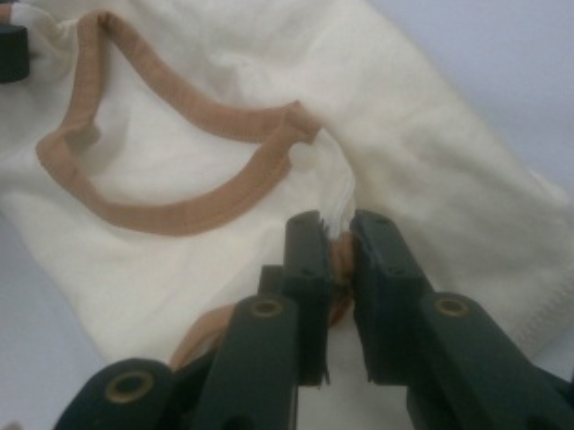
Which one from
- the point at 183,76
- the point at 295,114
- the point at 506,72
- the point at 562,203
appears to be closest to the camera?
the point at 562,203

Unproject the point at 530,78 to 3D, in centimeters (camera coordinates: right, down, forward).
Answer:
(8.9, -5.0, 14.1)

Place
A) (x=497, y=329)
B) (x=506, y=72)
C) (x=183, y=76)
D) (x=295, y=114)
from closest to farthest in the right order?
(x=497, y=329), (x=295, y=114), (x=506, y=72), (x=183, y=76)

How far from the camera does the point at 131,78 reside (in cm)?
18.0

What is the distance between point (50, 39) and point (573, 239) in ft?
0.66

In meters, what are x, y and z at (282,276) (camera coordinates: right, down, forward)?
(-0.001, 0.012, 0.075)

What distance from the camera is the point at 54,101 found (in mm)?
178

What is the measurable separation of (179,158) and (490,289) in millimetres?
121

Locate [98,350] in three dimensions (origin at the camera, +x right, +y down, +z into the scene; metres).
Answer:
(-0.059, 0.042, 0.126)

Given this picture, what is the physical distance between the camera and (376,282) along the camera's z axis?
0.07 meters

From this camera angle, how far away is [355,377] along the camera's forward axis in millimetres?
94

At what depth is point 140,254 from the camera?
14.2 centimetres

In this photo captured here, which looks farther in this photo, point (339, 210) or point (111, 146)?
point (111, 146)

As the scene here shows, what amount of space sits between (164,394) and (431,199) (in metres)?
0.07

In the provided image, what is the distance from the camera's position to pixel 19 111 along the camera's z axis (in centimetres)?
17.6

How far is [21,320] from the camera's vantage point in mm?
162

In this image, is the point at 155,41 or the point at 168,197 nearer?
the point at 168,197

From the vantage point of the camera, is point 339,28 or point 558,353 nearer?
point 558,353

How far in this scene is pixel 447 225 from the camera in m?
0.09

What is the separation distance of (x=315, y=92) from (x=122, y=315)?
92 millimetres

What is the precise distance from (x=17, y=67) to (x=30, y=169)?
0.136 feet

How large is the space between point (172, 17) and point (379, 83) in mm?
97

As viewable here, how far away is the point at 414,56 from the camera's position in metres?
0.11
